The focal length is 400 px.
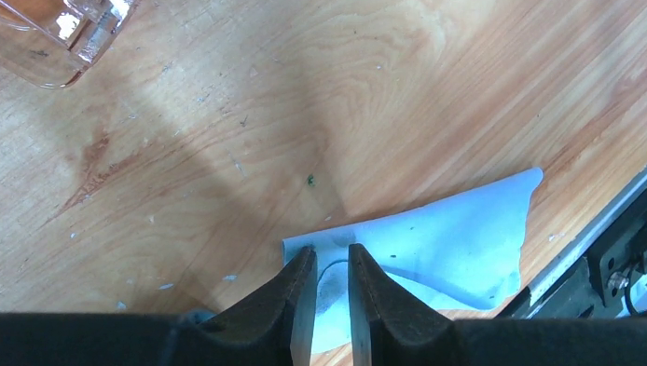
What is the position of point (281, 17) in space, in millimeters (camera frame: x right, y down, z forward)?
(-12, -48, 119)

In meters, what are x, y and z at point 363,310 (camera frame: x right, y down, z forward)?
(0.009, 0.028, 0.087)

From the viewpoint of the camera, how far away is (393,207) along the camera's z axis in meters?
0.16

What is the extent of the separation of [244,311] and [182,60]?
70mm

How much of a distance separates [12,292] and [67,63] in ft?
0.21

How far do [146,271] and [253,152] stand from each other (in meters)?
0.05

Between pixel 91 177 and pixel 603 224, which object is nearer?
pixel 91 177

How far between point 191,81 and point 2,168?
0.05 meters

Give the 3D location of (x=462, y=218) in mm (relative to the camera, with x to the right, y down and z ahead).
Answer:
(64, 16, 184)

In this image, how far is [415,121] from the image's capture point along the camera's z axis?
15.4 centimetres

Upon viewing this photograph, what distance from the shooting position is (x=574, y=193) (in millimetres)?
225

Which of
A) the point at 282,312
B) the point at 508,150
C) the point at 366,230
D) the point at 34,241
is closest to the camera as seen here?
the point at 282,312

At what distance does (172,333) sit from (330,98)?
0.11m

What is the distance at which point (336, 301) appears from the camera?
166 mm

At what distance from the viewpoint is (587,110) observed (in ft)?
0.67

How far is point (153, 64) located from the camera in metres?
0.11

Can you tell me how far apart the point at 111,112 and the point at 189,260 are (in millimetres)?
52

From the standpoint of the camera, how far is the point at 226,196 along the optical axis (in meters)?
0.13

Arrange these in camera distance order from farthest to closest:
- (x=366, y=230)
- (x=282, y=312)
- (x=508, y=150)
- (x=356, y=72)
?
(x=508, y=150) > (x=366, y=230) > (x=356, y=72) > (x=282, y=312)

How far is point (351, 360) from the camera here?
0.19 meters

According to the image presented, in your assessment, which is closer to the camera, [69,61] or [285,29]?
[69,61]

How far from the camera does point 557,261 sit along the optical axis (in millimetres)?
246

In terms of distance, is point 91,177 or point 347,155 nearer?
point 91,177
